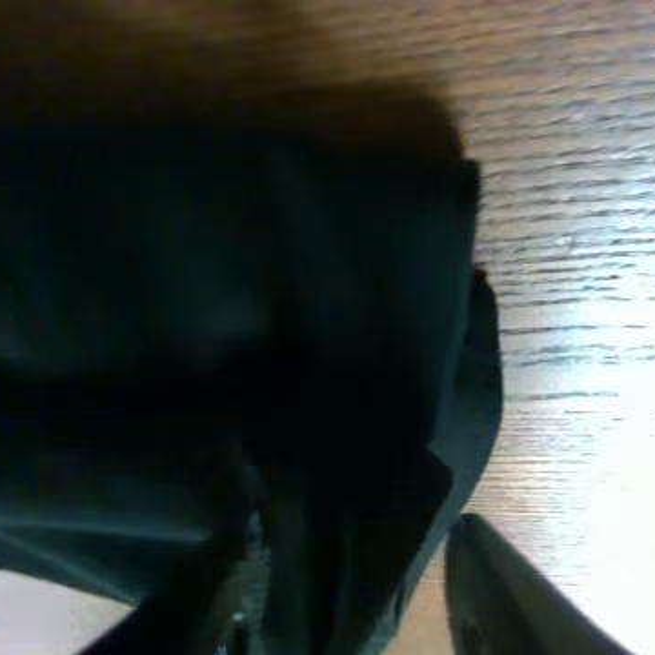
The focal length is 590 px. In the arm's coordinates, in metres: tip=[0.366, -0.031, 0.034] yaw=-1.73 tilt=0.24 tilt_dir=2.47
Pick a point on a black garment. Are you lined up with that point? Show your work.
Black garment: pixel (137, 361)
Going straight down, the gripper lands at: (368, 433)
Gap right in the picture ~ -0.047 m
Gap up in the picture ~ 0.009 m
Picture right, in the arm's axes = (cos(yaw), sin(yaw)) = (cos(-1.73), sin(-1.73)) = (-0.159, -0.987)
Picture up, in the arm's axes = (-sin(yaw), cos(yaw)) = (0.987, -0.159)
Move = gap right * picture right + gap up * picture up = -0.047 * (-0.159, -0.987) + 0.009 * (0.987, -0.159) = (0.016, 0.045) m
New position = tip + move = (0.366, -0.031) + (0.016, 0.045) = (0.382, 0.014) m
Length of the move = sqrt(0.016**2 + 0.045**2) = 0.048 m
Lined up (within 0.02 m)? 0.048 >= 0.02, so no
